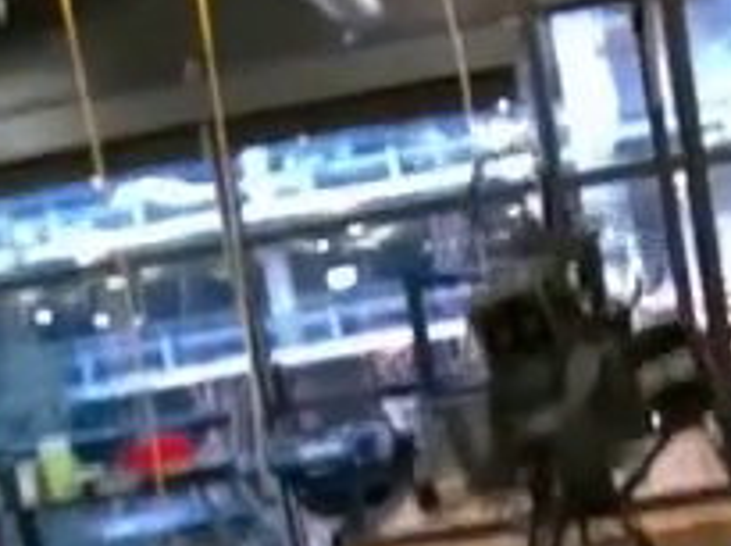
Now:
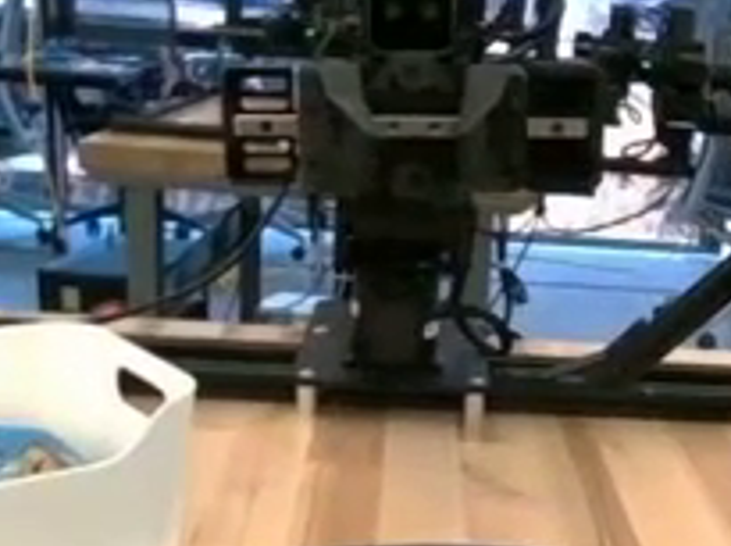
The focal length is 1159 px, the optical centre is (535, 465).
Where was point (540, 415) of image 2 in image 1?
out of view
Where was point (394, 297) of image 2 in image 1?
out of view
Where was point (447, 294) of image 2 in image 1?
out of view
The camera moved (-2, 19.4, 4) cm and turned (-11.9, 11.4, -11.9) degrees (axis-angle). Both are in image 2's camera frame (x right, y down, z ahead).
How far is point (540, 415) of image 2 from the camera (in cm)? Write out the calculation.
Match in image 1: out of view, so can't triangulate
Depth by eye ≈ 77.6 cm
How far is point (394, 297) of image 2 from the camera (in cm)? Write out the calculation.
Match in image 1: out of view, so can't triangulate
Depth by eye ≈ 74.2 cm
